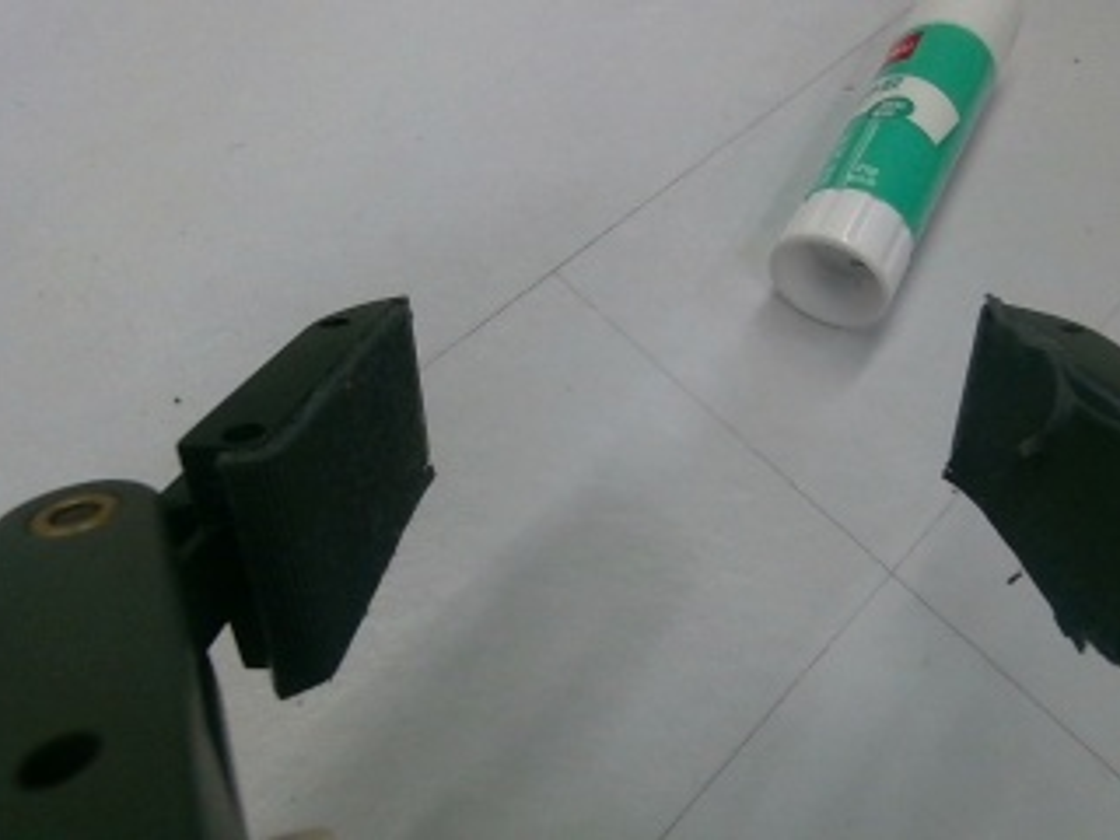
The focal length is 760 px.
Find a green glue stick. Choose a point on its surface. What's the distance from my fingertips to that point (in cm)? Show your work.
Where the fingertips would meet: at (674, 387), depth ≈ 10.8 cm
Green glue stick: at (838, 260), depth ≈ 14.7 cm
Forward = object depth - fingertip depth = 14.7 - 10.8 = 3.9 cm
Right of the fingertips ≈ 3.3 cm
Down from the fingertips ≈ -2.6 cm
Total distance = sqrt(forward^2 + right^2 + down^2) = sqrt(3.9^2 + 3.3^2 + (-2.6)^2) = 5.7 cm
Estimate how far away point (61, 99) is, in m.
0.18
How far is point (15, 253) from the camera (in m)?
0.16
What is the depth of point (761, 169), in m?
0.18
